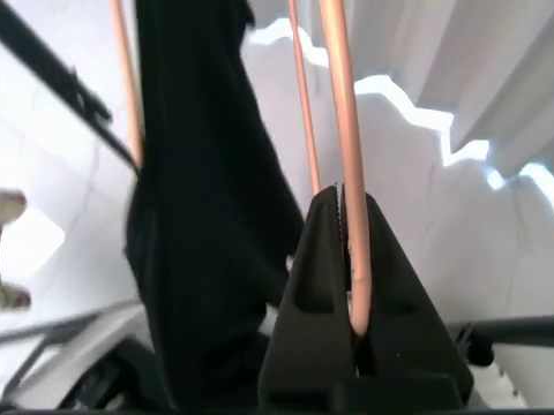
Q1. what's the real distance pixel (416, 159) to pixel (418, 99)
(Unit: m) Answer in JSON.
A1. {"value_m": 0.189}

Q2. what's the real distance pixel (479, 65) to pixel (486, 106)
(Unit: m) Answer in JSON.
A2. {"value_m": 0.145}

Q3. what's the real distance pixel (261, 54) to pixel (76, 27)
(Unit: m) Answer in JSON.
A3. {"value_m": 0.701}

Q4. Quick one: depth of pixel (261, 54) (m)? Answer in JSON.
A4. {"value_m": 1.350}

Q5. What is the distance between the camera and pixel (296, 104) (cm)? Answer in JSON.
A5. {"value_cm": 127.7}

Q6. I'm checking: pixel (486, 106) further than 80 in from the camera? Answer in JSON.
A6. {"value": false}

